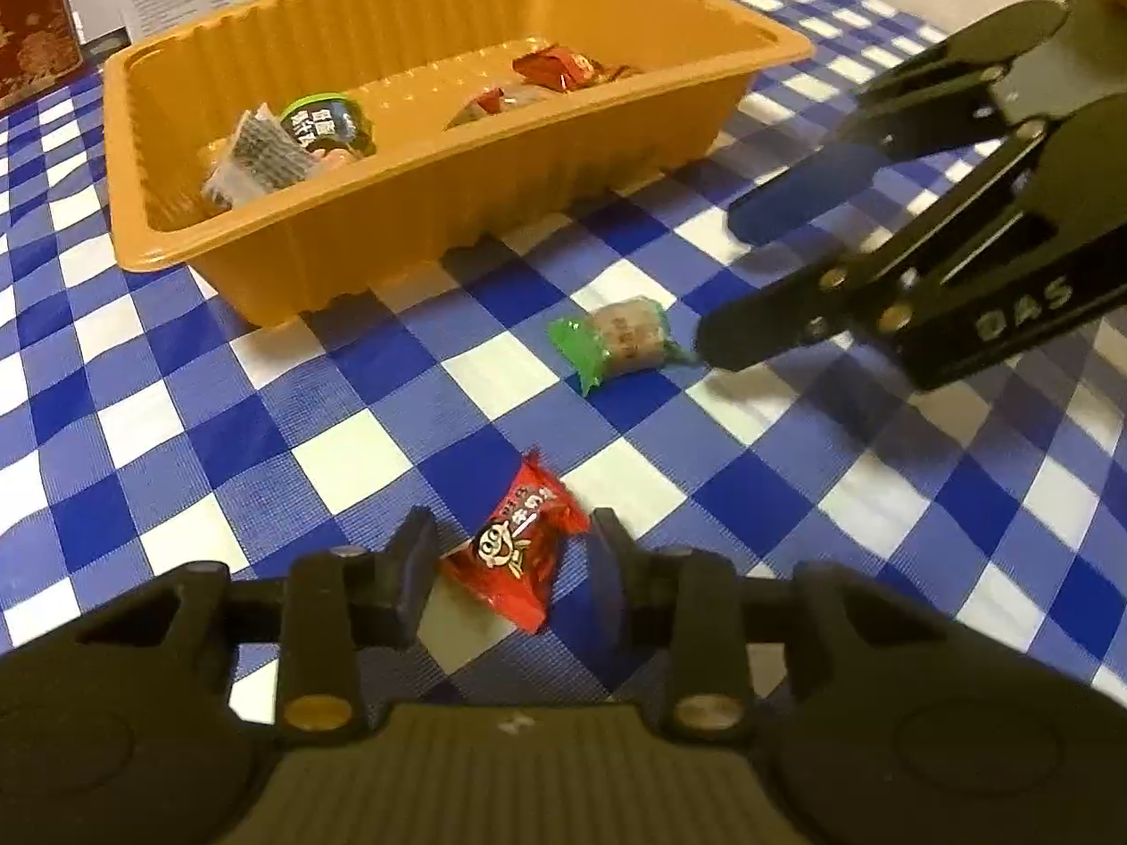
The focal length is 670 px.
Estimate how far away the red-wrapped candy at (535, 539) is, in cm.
16.6
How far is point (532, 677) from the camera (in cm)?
14.8
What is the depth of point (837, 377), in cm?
20.6
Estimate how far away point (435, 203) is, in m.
0.219
